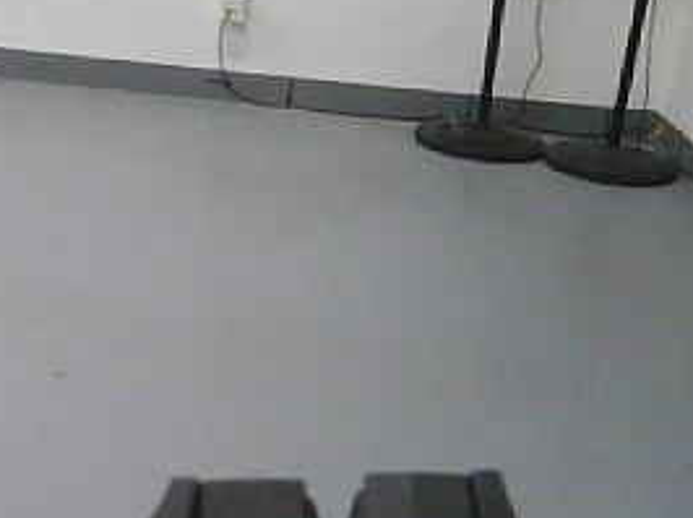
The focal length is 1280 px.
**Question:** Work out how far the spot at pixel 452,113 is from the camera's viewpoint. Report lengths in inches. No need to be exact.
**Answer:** It's about 158 in away.

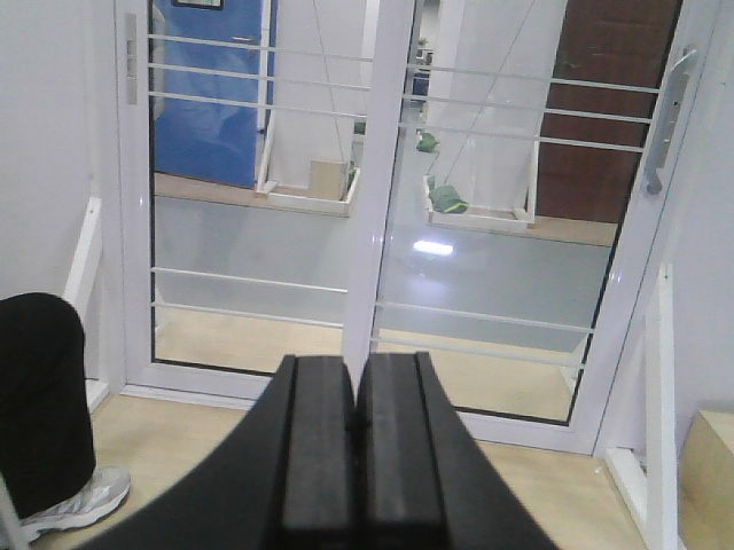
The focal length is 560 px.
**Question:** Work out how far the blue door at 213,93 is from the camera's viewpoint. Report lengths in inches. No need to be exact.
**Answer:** It's about 56 in away.

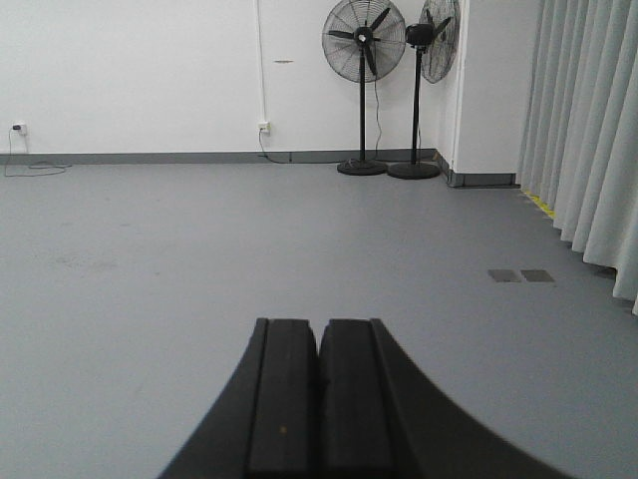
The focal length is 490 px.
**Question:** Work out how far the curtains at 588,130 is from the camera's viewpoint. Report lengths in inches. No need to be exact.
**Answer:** It's about 83 in away.

